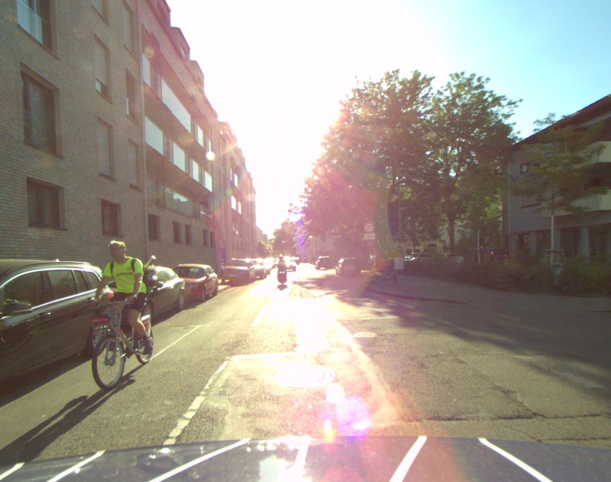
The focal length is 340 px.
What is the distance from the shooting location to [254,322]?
888 centimetres

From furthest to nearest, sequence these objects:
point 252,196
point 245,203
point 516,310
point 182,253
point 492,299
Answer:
point 252,196 → point 245,203 → point 182,253 → point 492,299 → point 516,310

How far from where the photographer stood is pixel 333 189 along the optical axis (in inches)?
1158

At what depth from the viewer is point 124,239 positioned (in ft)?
45.1

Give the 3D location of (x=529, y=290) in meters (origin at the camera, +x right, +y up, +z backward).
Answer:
(7.81, -1.76, -11.89)

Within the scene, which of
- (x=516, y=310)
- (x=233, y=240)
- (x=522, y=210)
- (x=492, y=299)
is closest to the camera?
(x=516, y=310)

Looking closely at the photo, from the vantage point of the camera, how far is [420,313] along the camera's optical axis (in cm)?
885

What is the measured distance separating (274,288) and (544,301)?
1229cm

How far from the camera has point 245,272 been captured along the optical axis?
22.9m

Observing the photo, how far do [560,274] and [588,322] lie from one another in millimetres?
4481

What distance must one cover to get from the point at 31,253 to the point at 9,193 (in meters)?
1.56

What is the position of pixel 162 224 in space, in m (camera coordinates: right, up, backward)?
(-7.31, 0.79, -17.63)

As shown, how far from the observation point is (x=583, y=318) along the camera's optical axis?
7587 millimetres

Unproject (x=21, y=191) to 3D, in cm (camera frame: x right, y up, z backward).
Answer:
(-715, 121, -876)

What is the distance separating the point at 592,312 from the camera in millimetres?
8387

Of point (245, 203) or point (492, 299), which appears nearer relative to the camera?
point (492, 299)

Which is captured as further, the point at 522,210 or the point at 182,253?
the point at 522,210

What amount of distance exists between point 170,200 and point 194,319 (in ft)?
36.7

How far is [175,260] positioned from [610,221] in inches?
1077

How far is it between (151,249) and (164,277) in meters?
6.85

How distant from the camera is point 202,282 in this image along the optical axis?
13309 millimetres

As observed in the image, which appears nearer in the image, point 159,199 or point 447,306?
point 447,306

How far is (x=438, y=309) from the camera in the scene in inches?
363
